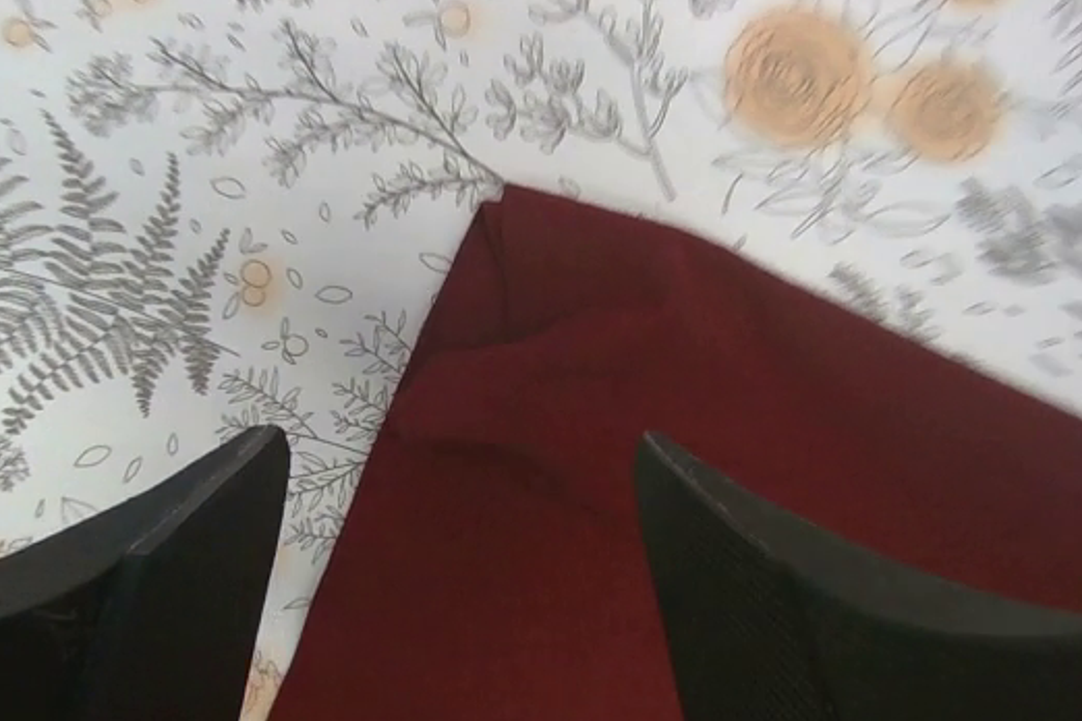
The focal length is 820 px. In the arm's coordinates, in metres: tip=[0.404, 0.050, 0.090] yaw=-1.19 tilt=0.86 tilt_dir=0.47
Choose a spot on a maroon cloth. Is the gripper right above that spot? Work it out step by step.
Maroon cloth: at (479, 690)
Spot straight below the gripper: (486, 408)
Offset right in the picture ≈ -0.002 m
Offset up in the picture ≈ -0.083 m
Picture right, in the arm's axes = (cos(yaw), sin(yaw)) = (cos(-1.19), sin(-1.19)) = (0.372, -0.928)
Picture up, in the arm's axes = (-sin(yaw), cos(yaw)) = (0.928, 0.372)
Move = offset right × picture right + offset up × picture up = -0.002 × (0.372, -0.928) + (-0.083) × (0.928, 0.372) = (-0.078, -0.029) m
New position = tip + move = (0.404, 0.050) + (-0.078, -0.029) = (0.326, 0.021) m
Length of the move = √((-0.078)² + (-0.029)²) = 0.083 m
Lined up (within 0.02 m)? 0.083 ≥ 0.02, so no
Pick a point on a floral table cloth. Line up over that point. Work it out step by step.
Floral table cloth: at (224, 94)
Spot straight below the gripper: (486, 408)
Offset right in the picture ≈ -0.079 m
Offset up in the picture ≈ 0.092 m
Picture right, in the arm's axes = (cos(yaw), sin(yaw)) = (cos(-1.19), sin(-1.19)) = (0.372, -0.928)
Picture up, in the arm's axes = (-sin(yaw), cos(yaw)) = (0.928, 0.372)
Move = offset right × picture right + offset up × picture up = -0.079 × (0.372, -0.928) + 0.092 × (0.928, 0.372) = (0.056, 0.108) m
New position = tip + move = (0.404, 0.050) + (0.056, 0.108) = (0.460, 0.158) m
Length of the move = √(0.056² + 0.108²) = 0.122 m
Lined up before moving (within 0.02 m)? 0.122 ≥ 0.02, so no
